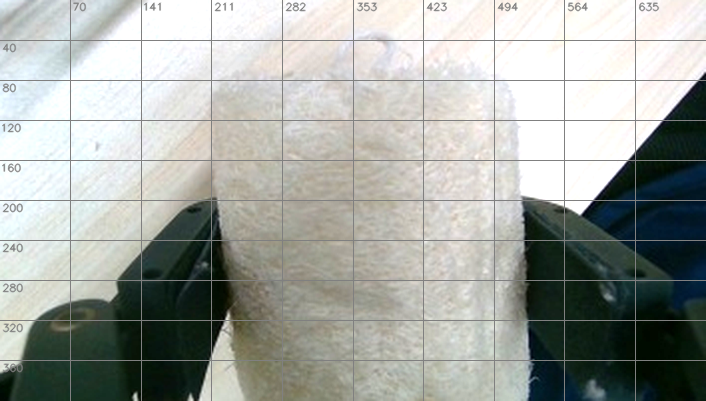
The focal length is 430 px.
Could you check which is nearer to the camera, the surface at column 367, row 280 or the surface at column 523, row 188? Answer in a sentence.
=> Pretty sure it's the surface at column 367, row 280.
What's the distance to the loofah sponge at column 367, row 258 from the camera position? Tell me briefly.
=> 0.073 m from the camera.
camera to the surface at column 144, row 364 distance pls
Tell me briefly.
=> Roughly 0.066 m from the viewpoint.
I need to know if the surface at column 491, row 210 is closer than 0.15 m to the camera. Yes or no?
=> Yes
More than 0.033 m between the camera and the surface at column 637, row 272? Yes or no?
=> Yes
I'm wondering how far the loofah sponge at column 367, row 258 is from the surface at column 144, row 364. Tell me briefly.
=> 0.039 m or so.
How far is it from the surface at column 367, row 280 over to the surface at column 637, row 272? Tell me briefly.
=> Just about 0.043 m.
